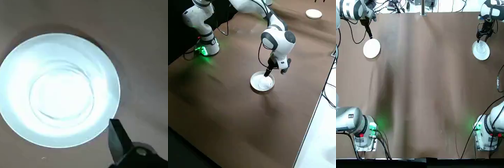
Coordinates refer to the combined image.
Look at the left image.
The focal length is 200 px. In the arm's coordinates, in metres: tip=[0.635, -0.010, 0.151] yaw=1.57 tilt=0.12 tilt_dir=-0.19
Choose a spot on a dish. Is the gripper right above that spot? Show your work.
Dish: at (57, 90)
Going straight down, the gripper lands at: (60, 69)
Gap right in the picture ≈ -0.005 m
Gap up in the picture ≈ -0.035 m
Picture right, in the arm's axes = (cos(yaw), sin(yaw)) = (cos(1.57), sin(1.57)) = (0.001, 1.000)
Picture up, in the arm's axes = (-sin(yaw), cos(yaw)) = (-1.000, 0.001)
Move = gap right × picture right + gap up × picture up = -0.005 × (0.001, 1.000) + (-0.035) × (-1.000, 0.001) = (0.035, -0.005) m
Target = tip + move = (0.635, -0.010) + (0.035, -0.005) = (0.670, -0.015) m
Length of the move = √(0.035² + (-0.005)²) = 0.035 m
Lined up (within 0.02 m)? 0.035 ≥ 0.02, so no
